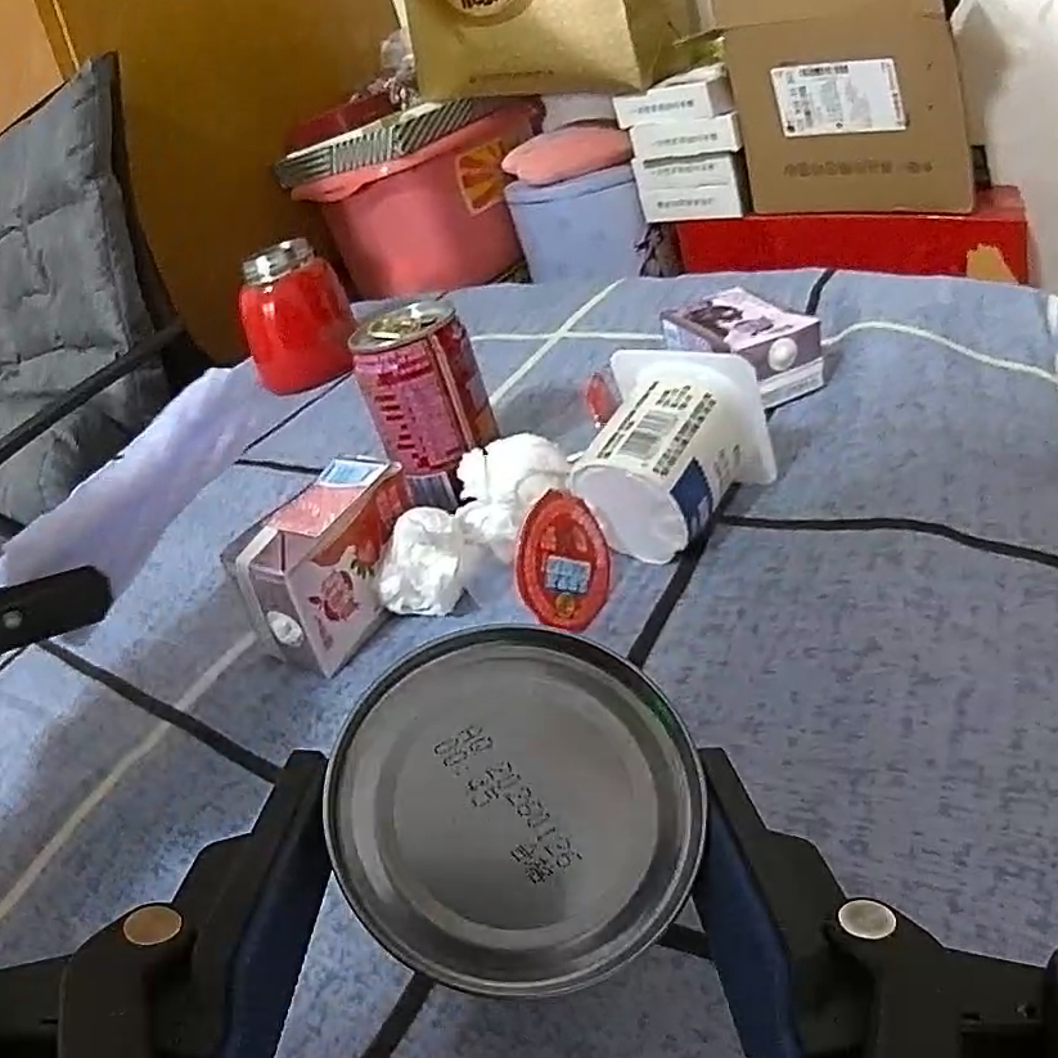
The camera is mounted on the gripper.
### Does the can @ <516, 789> measure wider than 4cm across?
yes

### Guess how far the pink bin is from the lens. Measure in cm. Reply in plain English.
I'd say 87.8cm.

### Between the can @ <516, 789> and the cardboard box @ <843, 71>, what's the distance (cm)? Reply in plain English.
~79.0cm

### Looking at this photo, is the cardboard box @ <843, 71> or the can @ <516, 789> farther from where the picture was taken? Reply in plain English.
I think the cardboard box.

